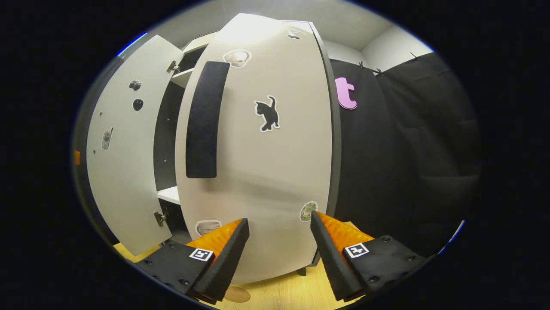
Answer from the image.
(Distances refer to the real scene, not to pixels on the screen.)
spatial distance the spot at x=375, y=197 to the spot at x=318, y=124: 94 centimetres
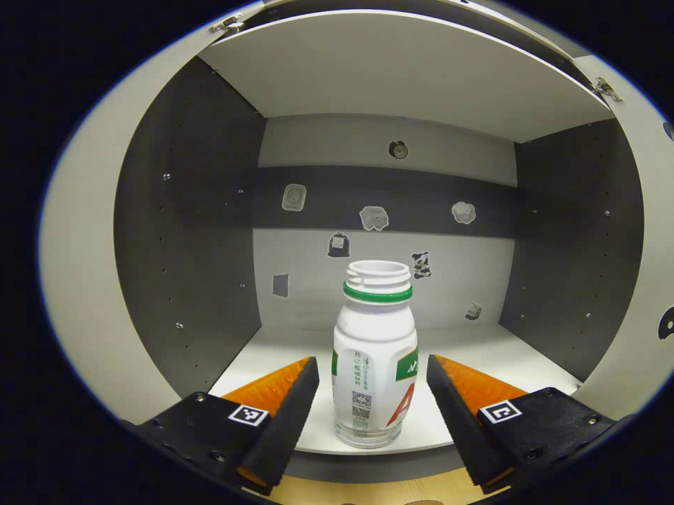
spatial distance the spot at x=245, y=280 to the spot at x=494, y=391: 36 centimetres
